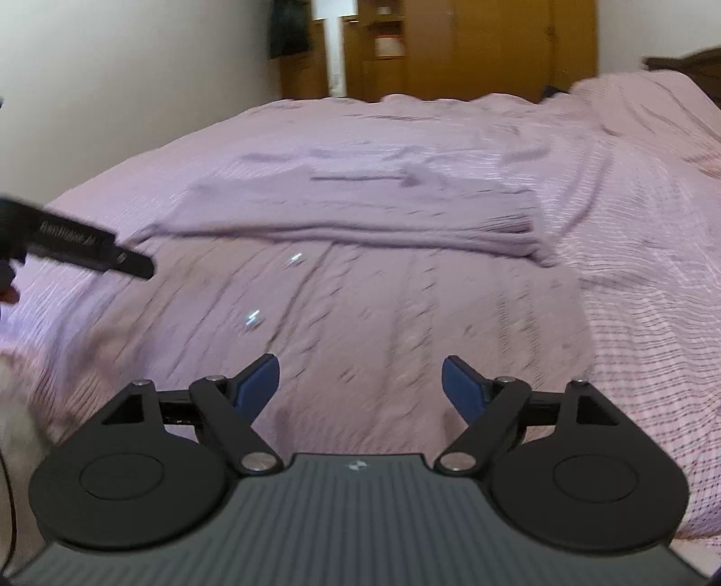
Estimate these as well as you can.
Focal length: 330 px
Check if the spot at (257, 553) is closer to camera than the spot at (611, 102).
Yep.
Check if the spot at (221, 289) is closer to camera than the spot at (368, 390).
Nope.
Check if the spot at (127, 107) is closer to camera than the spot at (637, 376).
Nope.
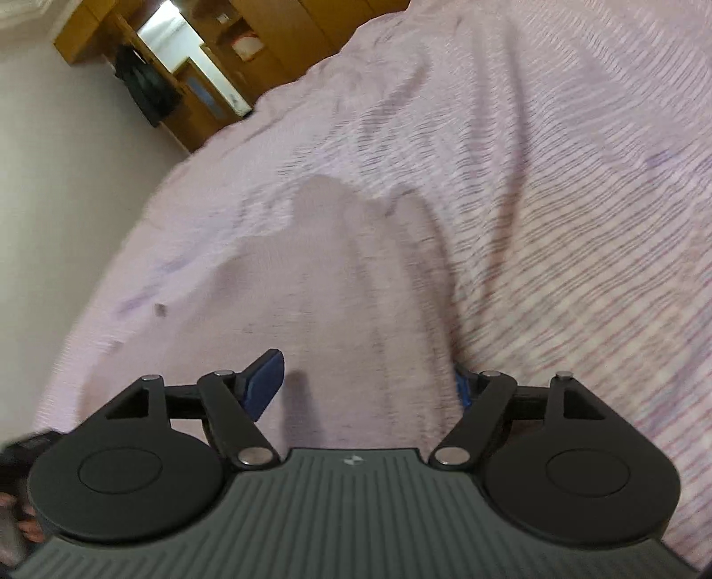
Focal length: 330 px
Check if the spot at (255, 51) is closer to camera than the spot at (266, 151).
Nope.
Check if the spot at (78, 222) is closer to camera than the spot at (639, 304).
Nope.
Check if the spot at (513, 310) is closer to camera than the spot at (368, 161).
Yep.
